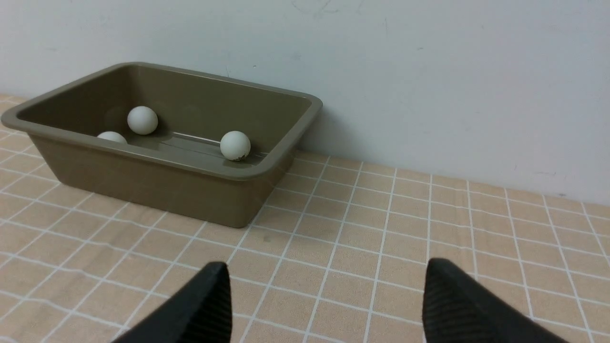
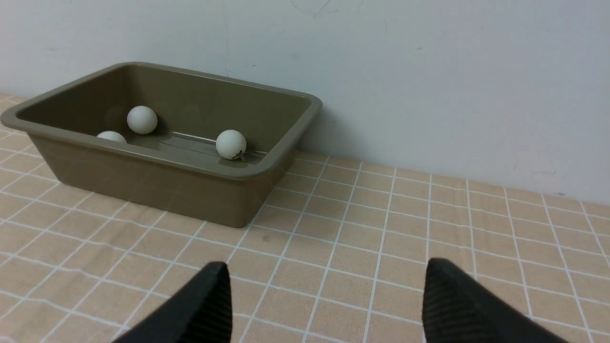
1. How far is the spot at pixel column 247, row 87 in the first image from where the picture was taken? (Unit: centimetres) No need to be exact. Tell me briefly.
Maybe 58 centimetres.
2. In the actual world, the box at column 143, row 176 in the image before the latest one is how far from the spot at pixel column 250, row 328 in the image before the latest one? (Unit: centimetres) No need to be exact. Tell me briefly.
Estimated: 20 centimetres.
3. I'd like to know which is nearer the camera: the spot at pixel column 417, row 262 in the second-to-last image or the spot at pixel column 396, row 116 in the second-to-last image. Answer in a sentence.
The spot at pixel column 417, row 262 in the second-to-last image is closer to the camera.
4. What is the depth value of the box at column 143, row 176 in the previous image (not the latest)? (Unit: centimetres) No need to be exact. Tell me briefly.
Approximately 45 centimetres.
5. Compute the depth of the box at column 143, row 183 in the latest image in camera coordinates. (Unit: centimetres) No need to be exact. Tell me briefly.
The depth is 46 centimetres.
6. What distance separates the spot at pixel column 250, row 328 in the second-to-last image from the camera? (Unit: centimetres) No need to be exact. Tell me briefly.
Somewhere near 36 centimetres.
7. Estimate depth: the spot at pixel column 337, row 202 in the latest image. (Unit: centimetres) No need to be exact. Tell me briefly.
Approximately 53 centimetres.
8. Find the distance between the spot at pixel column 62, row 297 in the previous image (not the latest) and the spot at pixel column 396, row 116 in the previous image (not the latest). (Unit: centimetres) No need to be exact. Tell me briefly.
About 43 centimetres apart.
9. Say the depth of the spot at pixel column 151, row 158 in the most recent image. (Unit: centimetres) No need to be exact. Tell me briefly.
Looks like 40 centimetres.
